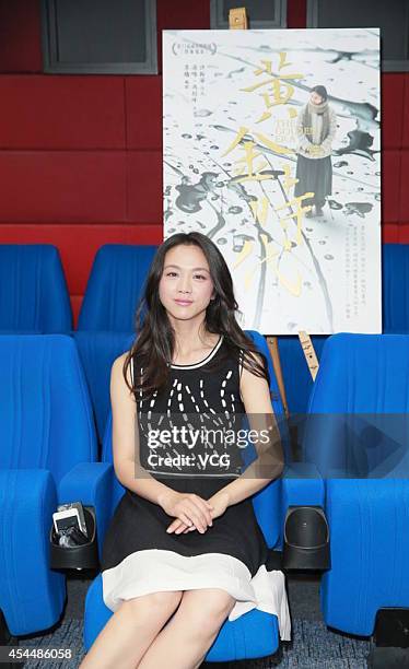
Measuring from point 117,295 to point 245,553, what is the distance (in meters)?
2.07

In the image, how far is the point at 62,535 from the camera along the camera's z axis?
1.42 meters

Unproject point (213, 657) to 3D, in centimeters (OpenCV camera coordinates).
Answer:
(2, 56, 133)

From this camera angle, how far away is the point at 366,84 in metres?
2.54

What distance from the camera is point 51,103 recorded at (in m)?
3.76

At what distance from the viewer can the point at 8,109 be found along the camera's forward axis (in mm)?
3773

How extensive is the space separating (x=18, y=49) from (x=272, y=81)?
1.74m

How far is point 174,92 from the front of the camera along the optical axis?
253 centimetres

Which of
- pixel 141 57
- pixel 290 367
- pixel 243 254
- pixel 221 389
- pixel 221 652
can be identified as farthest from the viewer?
pixel 141 57

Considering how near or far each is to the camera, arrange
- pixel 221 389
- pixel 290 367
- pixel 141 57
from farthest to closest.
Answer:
pixel 141 57
pixel 290 367
pixel 221 389

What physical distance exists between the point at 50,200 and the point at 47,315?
769mm

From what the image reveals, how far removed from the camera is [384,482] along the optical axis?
1425 millimetres

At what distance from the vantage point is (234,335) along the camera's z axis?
174cm

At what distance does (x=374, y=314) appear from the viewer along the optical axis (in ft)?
8.30

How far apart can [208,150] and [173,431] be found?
3.98ft

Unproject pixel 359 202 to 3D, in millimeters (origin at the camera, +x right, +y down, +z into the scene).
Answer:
(516, -440, 2547)

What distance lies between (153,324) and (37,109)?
241cm

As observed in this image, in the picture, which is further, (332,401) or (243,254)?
(243,254)

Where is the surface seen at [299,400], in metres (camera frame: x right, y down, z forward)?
(0.38, 0.27, 3.07)

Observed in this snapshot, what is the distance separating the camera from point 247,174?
2.54 m

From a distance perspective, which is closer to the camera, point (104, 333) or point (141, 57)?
point (104, 333)

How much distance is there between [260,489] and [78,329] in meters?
1.89

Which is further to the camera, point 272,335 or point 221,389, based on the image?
point 272,335
